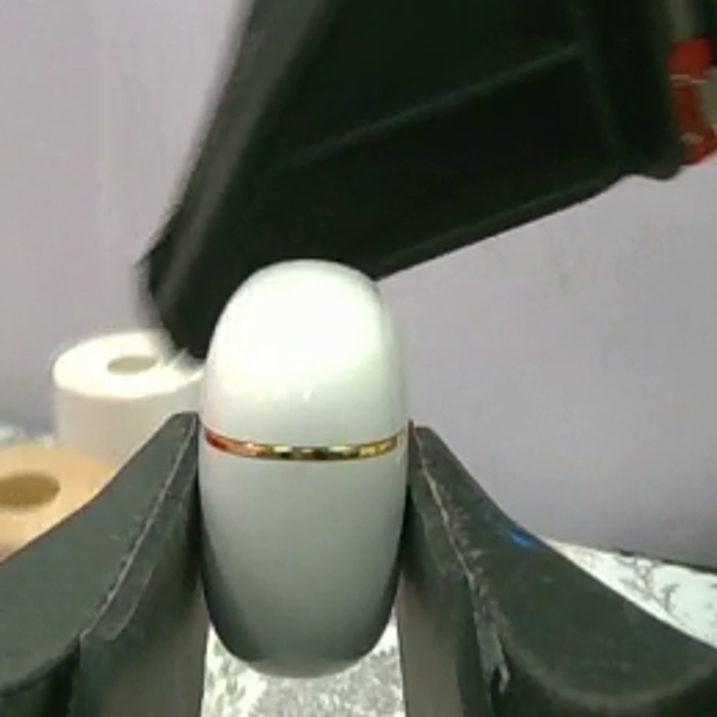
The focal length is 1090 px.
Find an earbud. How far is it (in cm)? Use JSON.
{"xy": [301, 467], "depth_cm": 10.7}
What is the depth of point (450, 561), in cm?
9.5
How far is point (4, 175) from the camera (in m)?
0.864
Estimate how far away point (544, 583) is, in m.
0.089
